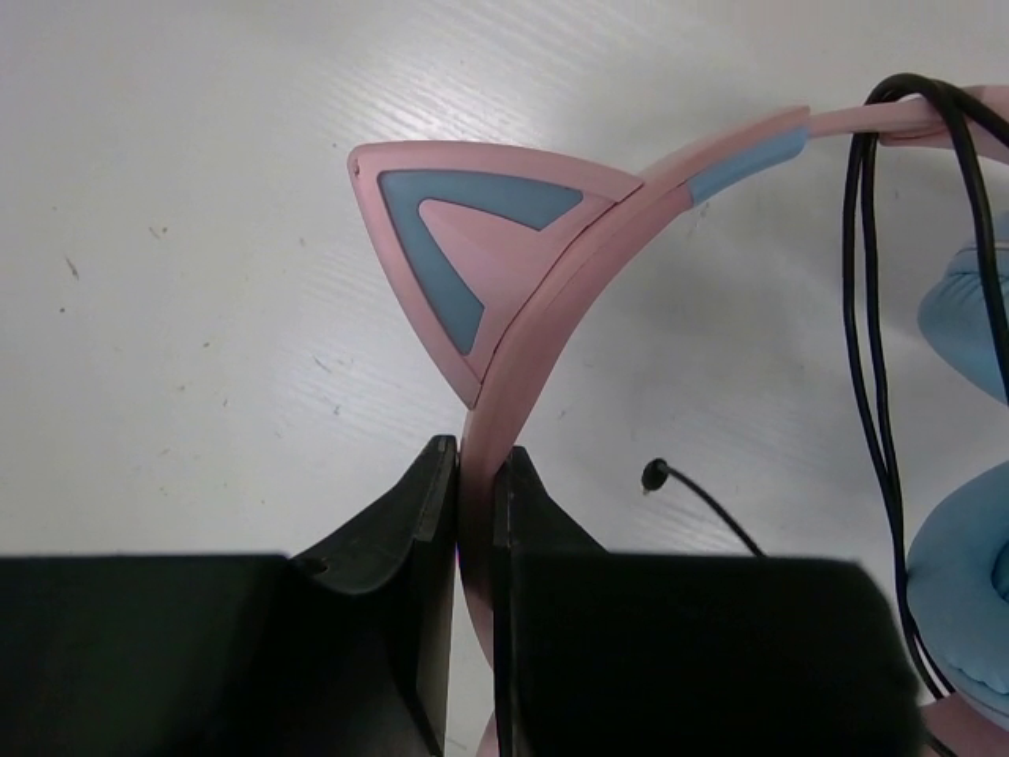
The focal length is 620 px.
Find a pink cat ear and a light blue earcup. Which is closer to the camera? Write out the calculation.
Pink cat ear: pixel (470, 221), depth ≈ 11.1 cm
Light blue earcup: pixel (957, 559), depth ≈ 16.4 cm
Comparison: 11.1 < 16.4
Closer: pink cat ear
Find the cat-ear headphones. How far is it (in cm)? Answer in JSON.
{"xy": [498, 240], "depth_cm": 11.2}
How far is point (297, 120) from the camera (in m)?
0.26
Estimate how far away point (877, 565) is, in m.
0.29
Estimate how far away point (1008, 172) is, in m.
0.23
